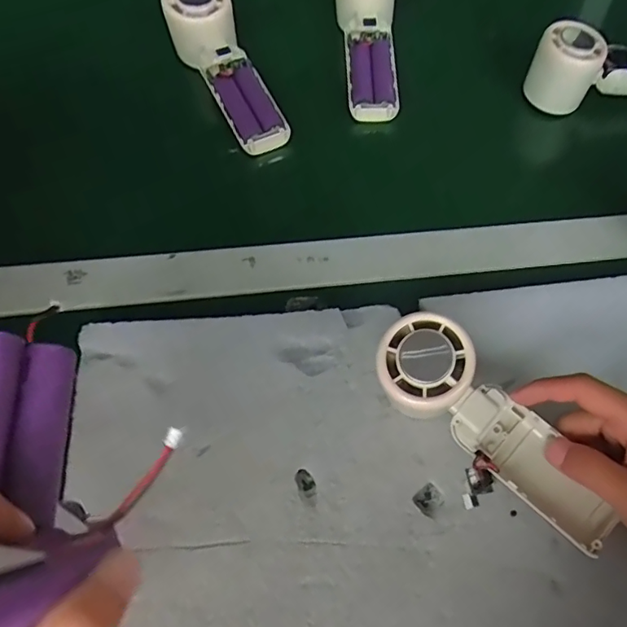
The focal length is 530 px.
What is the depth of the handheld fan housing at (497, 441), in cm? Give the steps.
Edge pixels: (390, 328), (602, 541)
True size ≈ 17.2 cm
Size in the image = √((602 - 390)² + (541 - 328)²) = 301 px
Depth = focal length · true size / size in the image = 530 · 17.2 / 301 = 30.3 cm
